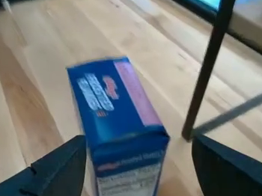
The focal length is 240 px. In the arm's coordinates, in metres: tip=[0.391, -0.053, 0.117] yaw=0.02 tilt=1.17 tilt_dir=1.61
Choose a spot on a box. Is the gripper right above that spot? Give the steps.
Box: pixel (120, 136)
Going straight down, the gripper lands at: (142, 157)
Offset right in the image ≈ -0.010 m
Offset up in the image ≈ 0.007 m
Image right, in the arm's axes = (cos(yaw), sin(yaw)) = (cos(0.02), sin(0.02)) = (1.000, 0.020)
Image up, in the arm's axes = (-sin(yaw), cos(yaw)) = (-0.020, 1.000)
Move = offset right × image right + offset up × image up = -0.010 × (1.000, 0.020) + 0.007 × (-0.020, 1.000) = (-0.010, 0.007) m
Goal = tip + move = (0.391, -0.053) + (-0.010, 0.007) = (0.381, -0.046) m
Distance to move = √((-0.010)² + 0.007²) = 0.012 m
Lined up (within 0.02 m)? 0.012 < 0.02, so yes
